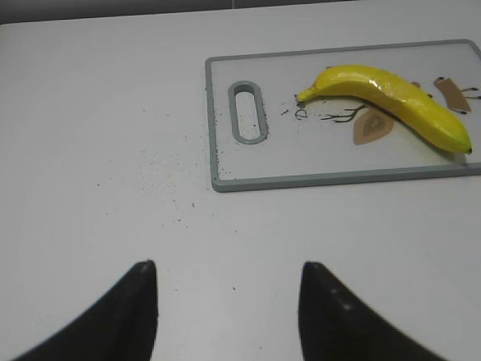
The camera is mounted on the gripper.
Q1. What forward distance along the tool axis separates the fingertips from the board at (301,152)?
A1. ~13in.

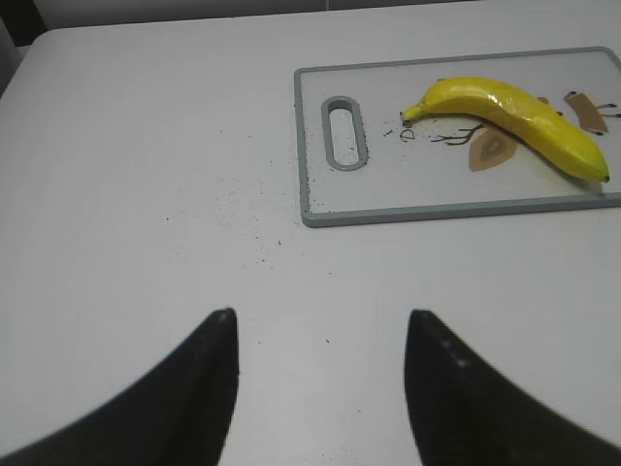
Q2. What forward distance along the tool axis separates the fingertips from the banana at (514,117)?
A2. ~14in.

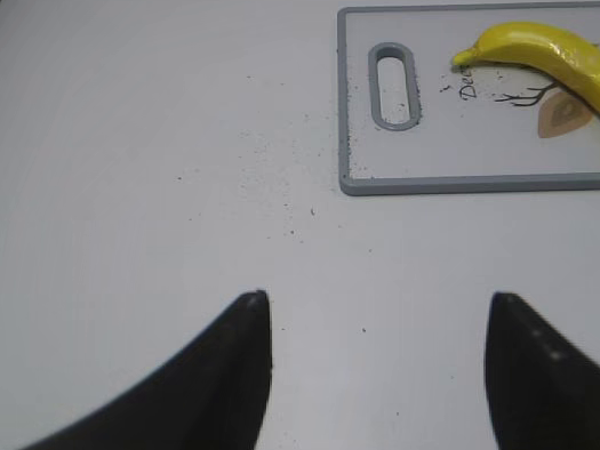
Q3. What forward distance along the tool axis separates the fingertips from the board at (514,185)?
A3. ~11in.

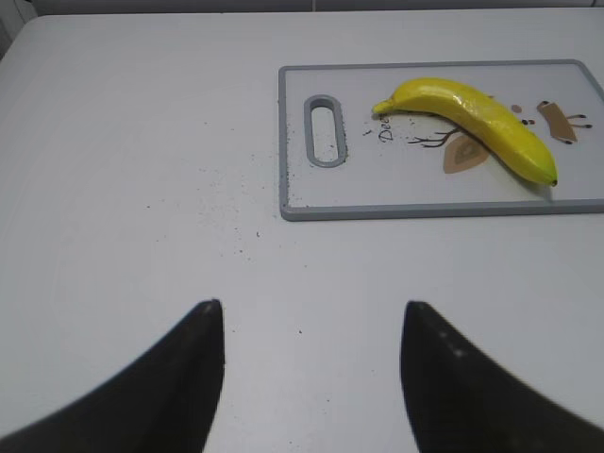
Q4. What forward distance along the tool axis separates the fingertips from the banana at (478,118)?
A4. ~14in.

